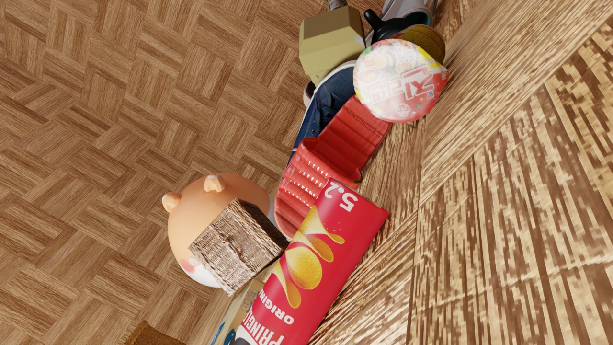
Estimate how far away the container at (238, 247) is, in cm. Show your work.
Opposite edges: (207, 271), (267, 217)
Physical size parallel to the image plane ~ 14.2 cm
Size in pixels = sqrt((267 - 207)**2 + (271 - 217)**2) = 81 px
Focal length ~ 440 px
Distance from the camera = focal length * physical size / size in pixels = 440 * 14.2 / 81 = 77.1 cm
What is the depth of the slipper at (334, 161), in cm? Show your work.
Opposite edges: (275, 221), (389, 122)
Physical size parallel to the image plane ~ 21.6 cm
Size in pixels = sqrt((389 - 275)**2 + (221 - 122)**2) = 151 px
Distance from the camera = focal length * physical size / size in pixels = 440 * 21.6 / 151 = 62.9 cm
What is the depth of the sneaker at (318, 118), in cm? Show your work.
Opposite edges: (355, 60), (288, 164)
Physical size parallel to the image plane ~ 19.5 cm
Size in pixels = sqrt((355 - 288)**2 + (164 - 60)**2) = 124 px
Distance from the camera = focal length * physical size / size in pixels = 440 * 19.5 / 124 = 69.2 cm
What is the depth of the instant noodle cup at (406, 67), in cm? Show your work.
Opposite edges: (410, 26), (410, 121)
Physical size parallel to the image plane ~ 11.6 cm
Size in pixels = 121 - 26 = 95 px
Distance from the camera = focal length * physical size / size in pixels = 440 * 11.6 / 95 = 53.7 cm
